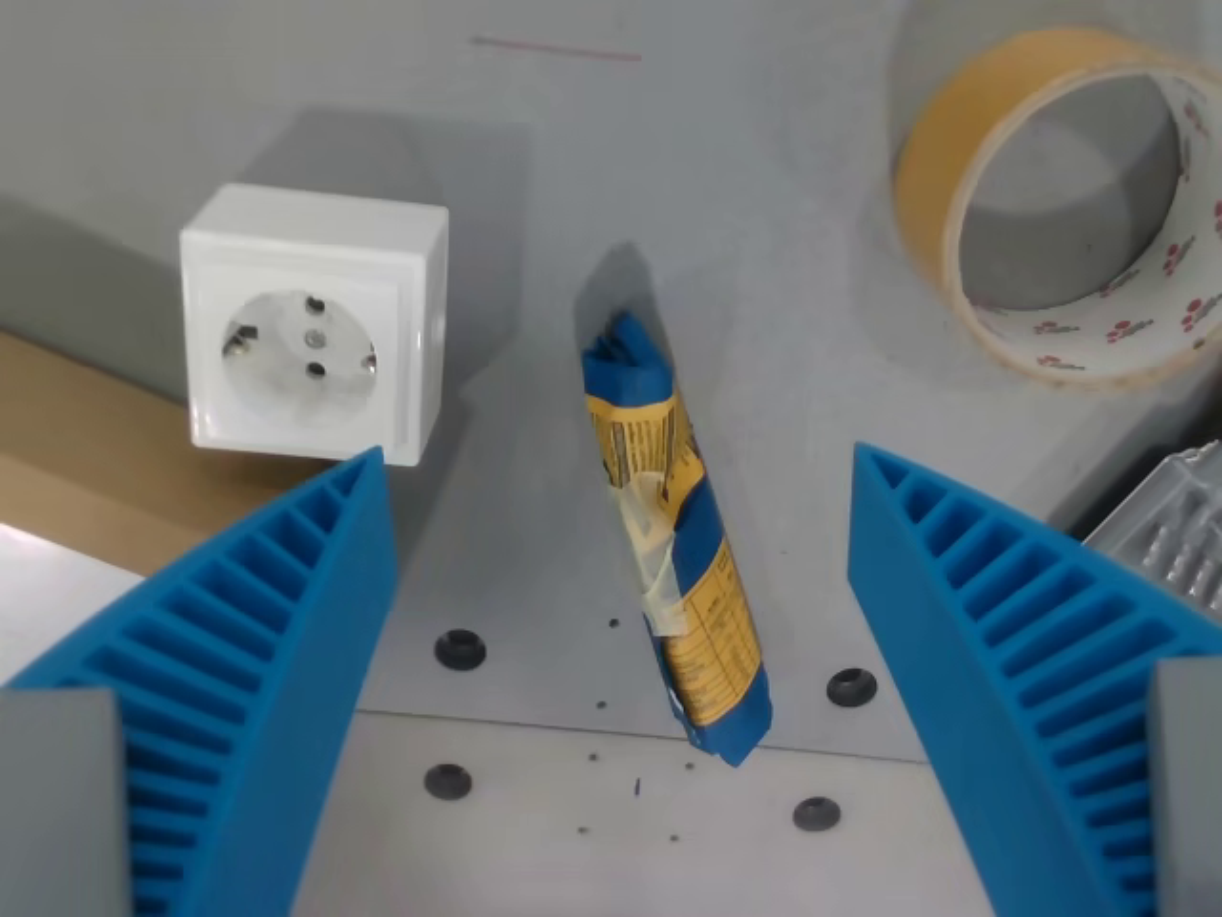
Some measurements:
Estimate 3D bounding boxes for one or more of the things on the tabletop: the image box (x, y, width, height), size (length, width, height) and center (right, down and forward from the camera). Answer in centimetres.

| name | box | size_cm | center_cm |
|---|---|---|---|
| white power socket | [181, 185, 268, 281] | [6.3, 6.0, 4.8] | [-7.8, -3.8, 31.9] |
| blue yellow wrapper | [582, 313, 189, 453] | [14.6, 3.0, 3.8] | [2.1, 2.7, 36.0] |

